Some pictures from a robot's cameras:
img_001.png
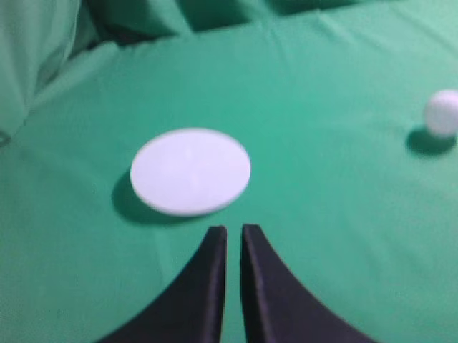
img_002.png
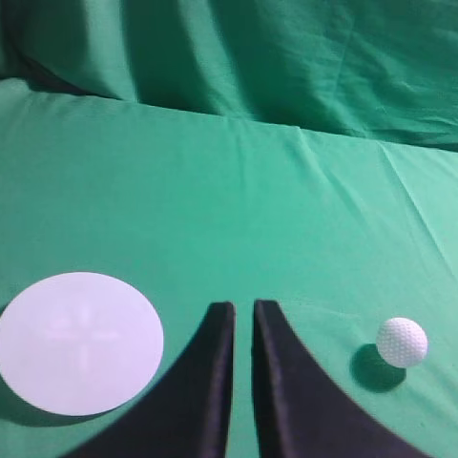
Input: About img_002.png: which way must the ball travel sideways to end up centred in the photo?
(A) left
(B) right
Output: A
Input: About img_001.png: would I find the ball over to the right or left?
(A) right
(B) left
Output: A
